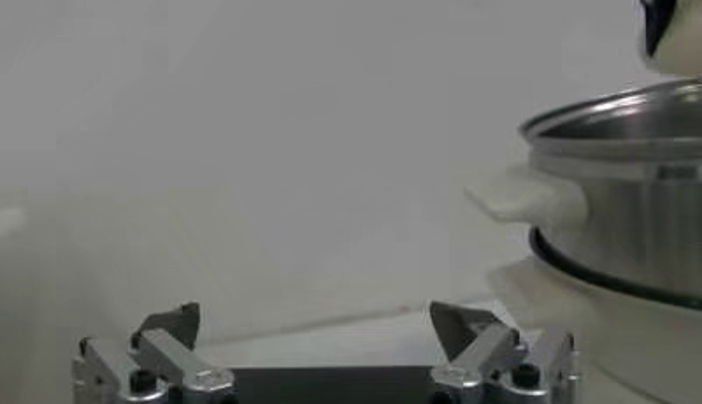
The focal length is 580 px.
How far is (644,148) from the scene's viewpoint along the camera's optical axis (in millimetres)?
254

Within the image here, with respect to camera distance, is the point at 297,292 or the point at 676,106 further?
the point at 297,292

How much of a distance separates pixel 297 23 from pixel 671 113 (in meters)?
0.359

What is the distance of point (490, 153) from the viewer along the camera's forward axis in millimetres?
647

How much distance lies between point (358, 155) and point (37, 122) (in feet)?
1.208

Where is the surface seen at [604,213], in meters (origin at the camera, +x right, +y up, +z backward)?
(0.115, -0.005, -0.280)

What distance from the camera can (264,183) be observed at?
0.644 meters

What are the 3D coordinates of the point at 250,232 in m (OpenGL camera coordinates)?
(-0.116, -0.035, -0.654)

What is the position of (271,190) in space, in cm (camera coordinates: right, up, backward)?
(-9.1, 1.3, -64.6)

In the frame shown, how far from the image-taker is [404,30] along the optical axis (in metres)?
0.621

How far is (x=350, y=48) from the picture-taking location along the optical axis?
24.49 inches

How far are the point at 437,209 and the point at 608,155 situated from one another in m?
0.387

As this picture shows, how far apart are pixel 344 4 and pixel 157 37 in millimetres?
208

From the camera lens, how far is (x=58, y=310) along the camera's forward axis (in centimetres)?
66.3

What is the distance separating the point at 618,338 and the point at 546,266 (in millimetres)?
51

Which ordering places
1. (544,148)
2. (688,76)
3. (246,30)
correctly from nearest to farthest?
1. (544,148)
2. (688,76)
3. (246,30)

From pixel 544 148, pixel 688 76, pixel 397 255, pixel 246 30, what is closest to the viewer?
pixel 544 148

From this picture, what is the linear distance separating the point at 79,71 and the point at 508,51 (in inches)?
18.44

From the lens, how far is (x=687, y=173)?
0.796 feet

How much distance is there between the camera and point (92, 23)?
60.5 centimetres

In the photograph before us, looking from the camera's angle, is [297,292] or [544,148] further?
[297,292]

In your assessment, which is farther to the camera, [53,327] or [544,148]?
[53,327]

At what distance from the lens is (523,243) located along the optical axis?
66.3 centimetres
